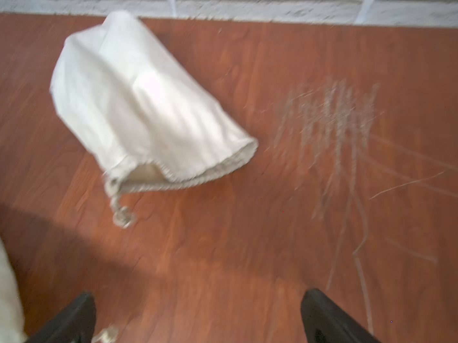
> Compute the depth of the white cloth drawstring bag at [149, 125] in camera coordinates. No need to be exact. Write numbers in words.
Nine inches.
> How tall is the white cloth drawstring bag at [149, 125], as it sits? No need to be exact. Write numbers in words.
Four inches.
